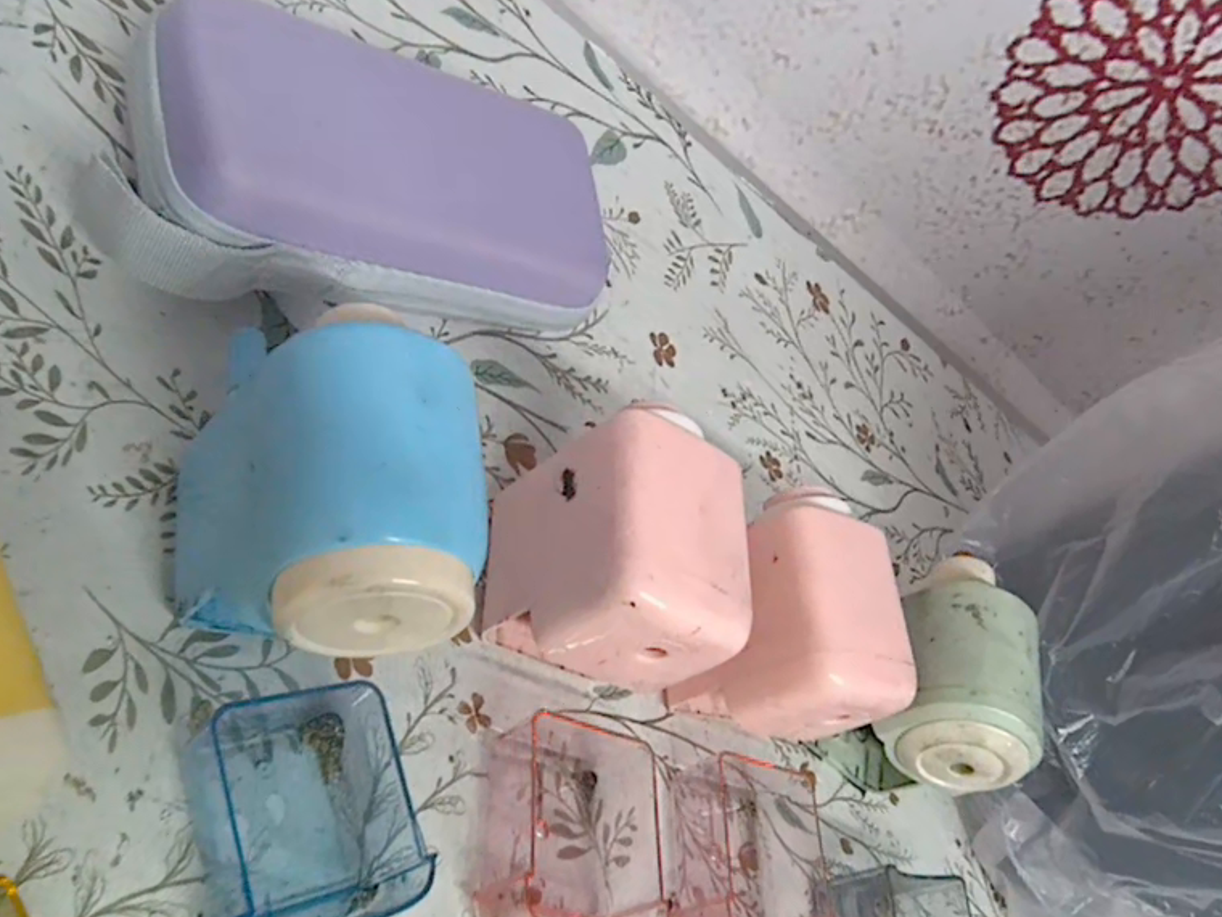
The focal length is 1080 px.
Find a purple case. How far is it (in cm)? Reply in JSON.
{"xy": [335, 166], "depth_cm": 31.1}
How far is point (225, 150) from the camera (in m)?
0.291
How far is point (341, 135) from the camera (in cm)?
31.5
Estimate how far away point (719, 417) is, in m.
0.465
